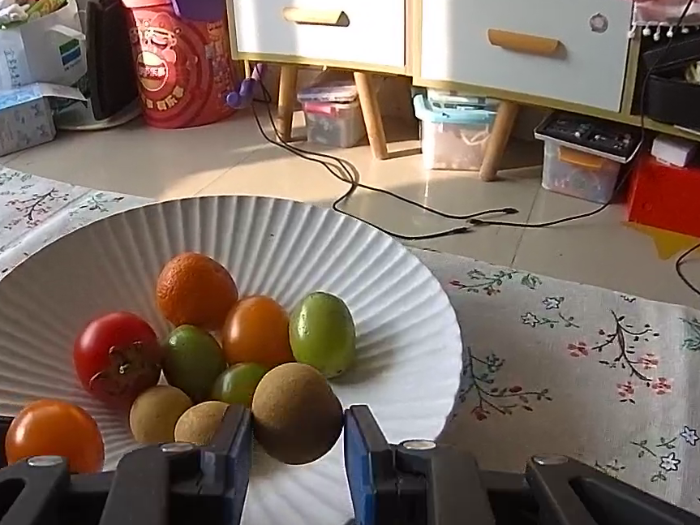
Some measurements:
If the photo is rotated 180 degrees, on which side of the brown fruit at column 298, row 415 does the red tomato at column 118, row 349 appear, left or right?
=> Right.
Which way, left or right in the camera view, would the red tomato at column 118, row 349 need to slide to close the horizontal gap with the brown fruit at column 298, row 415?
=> Right.
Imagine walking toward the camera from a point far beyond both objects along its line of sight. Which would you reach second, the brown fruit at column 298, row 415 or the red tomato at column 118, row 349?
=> The brown fruit.
